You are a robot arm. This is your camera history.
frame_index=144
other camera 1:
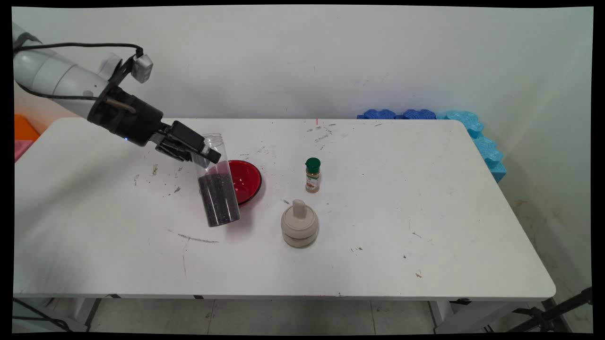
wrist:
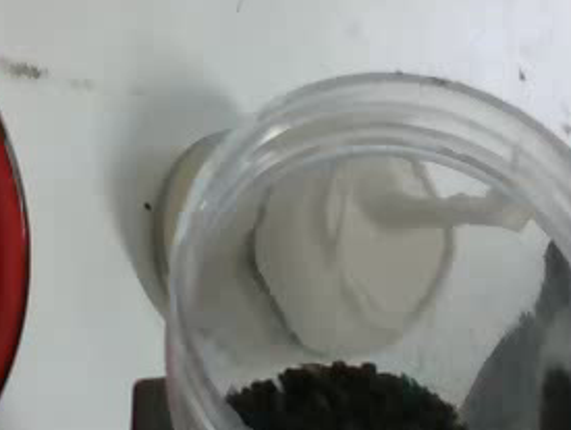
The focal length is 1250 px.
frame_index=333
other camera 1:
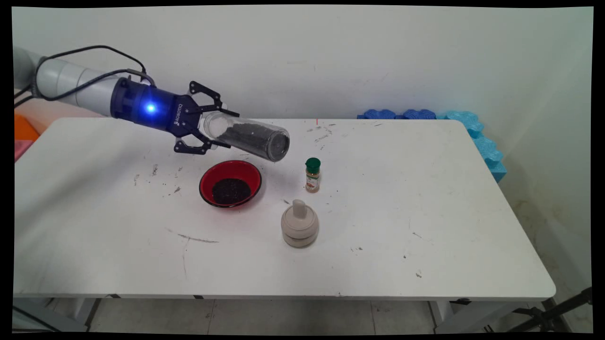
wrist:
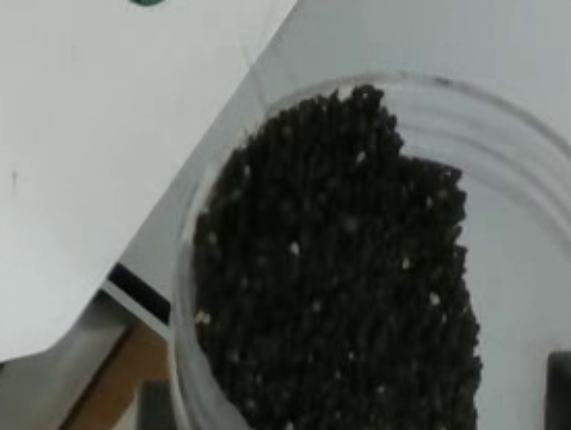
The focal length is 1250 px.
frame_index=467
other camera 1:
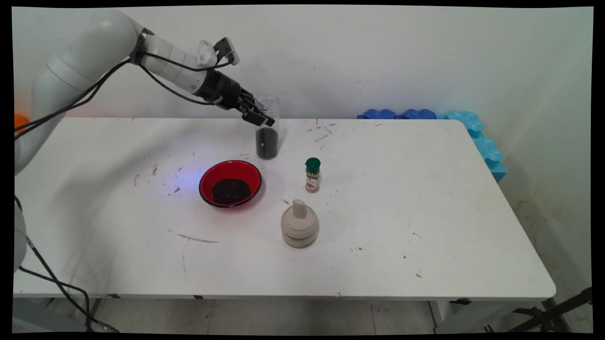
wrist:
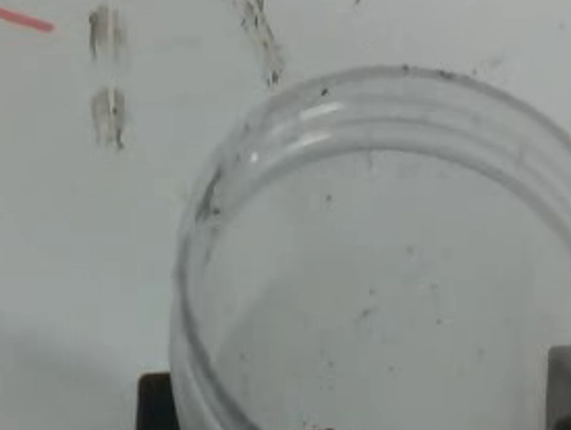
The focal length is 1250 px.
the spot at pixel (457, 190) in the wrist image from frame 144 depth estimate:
7.3 inches
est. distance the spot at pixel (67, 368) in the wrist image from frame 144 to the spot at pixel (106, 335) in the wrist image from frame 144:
0.8 inches
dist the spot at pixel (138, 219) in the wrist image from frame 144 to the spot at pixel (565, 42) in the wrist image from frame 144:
13.0 inches
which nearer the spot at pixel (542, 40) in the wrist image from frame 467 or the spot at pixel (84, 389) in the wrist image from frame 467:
the spot at pixel (84, 389) in the wrist image from frame 467
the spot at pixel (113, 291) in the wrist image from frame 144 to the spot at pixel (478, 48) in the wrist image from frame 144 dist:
10.6 inches
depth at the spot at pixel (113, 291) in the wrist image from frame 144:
16.6 inches
